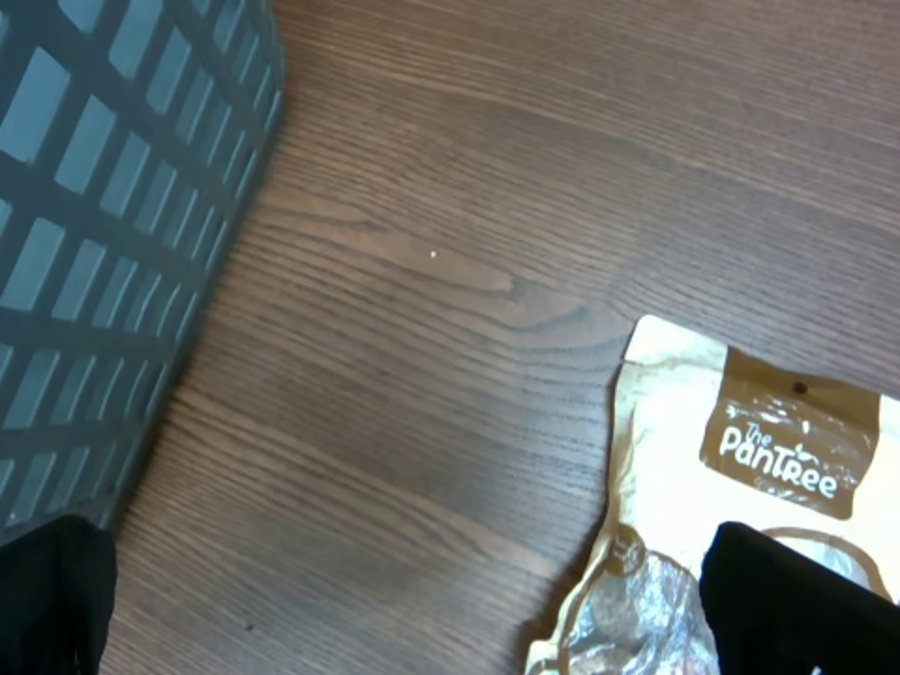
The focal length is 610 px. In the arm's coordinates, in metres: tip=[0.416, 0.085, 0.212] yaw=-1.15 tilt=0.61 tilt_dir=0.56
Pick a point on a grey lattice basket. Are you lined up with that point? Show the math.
Grey lattice basket: pixel (32, 134)
Spot straight below the gripper: (432, 467)
Gap right in the picture ≈ -0.095 m
Gap up in the picture ≈ 0.091 m
Picture right, in the arm's axes = (cos(yaw), sin(yaw)) = (cos(-1.15), sin(-1.15)) = (0.408, -0.913)
Picture up, in the arm's axes = (-sin(yaw), cos(yaw)) = (0.913, 0.408)
Move = gap right · picture right + gap up · picture up = -0.095 · (0.408, -0.913) + 0.091 · (0.913, 0.408) = (0.044, 0.124) m
Goal = tip + move = (0.416, 0.085) + (0.044, 0.124) = (0.460, 0.209) m
Distance to move = √(0.044² + 0.124²) = 0.132 m
Lined up (within 0.02 m)? 0.132 ≥ 0.02, so no
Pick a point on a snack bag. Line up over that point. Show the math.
Snack bag: pixel (779, 450)
Spot straight below the gripper: (432, 467)
Gap right in the picture ≈ 0.157 m
Gap up in the picture ≈ 0.011 m
Picture right, in the arm's axes = (cos(yaw), sin(yaw)) = (cos(-1.15), sin(-1.15)) = (0.408, -0.913)
Picture up, in the arm's axes = (-sin(yaw), cos(yaw)) = (0.913, 0.408)
Move = gap right · picture right + gap up · picture up = 0.157 · (0.408, -0.913) + 0.011 · (0.913, 0.408) = (0.074, -0.139) m
Goal = tip + move = (0.416, 0.085) + (0.074, -0.139) = (0.490, -0.054) m
Distance to move = √(0.074² + (-0.139)²) = 0.157 m
Lined up before the move (within 0.02 m)? 0.157 ≥ 0.02, so no
